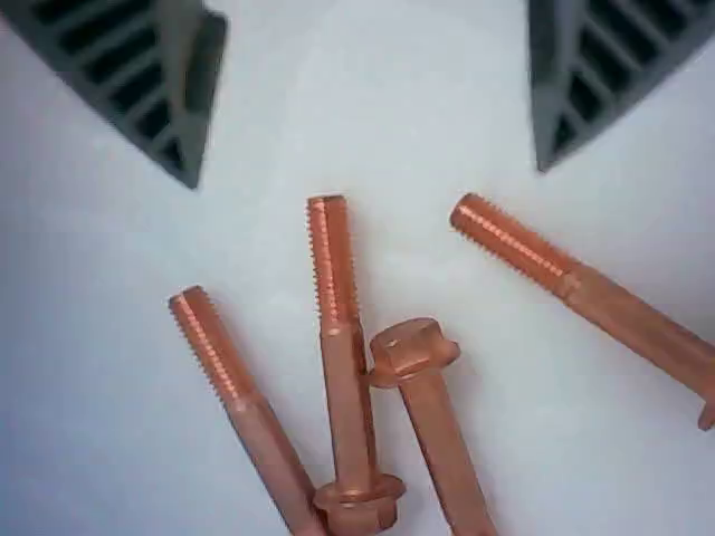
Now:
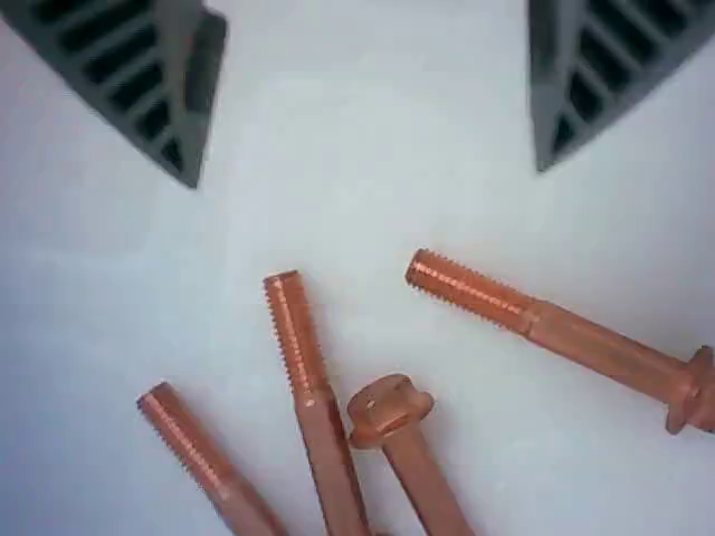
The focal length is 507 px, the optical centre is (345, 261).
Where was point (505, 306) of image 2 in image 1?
moved
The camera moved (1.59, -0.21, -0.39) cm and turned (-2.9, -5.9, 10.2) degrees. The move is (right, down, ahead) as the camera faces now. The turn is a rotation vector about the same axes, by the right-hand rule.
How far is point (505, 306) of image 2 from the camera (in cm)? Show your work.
In image 1: it moved, so can't triangulate
Depth: about 4.6 cm
